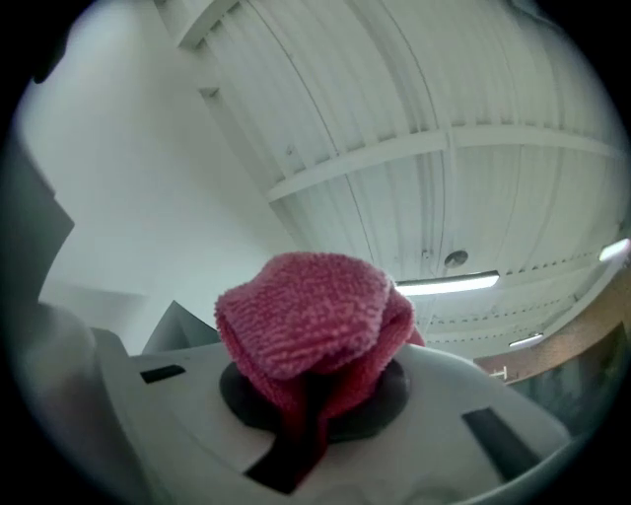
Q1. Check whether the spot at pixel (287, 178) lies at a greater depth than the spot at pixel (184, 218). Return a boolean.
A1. true

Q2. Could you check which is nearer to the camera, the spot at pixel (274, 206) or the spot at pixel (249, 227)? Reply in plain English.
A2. The spot at pixel (249, 227) is closest.

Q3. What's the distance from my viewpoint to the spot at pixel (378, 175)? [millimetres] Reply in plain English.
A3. It's 1037 millimetres away.

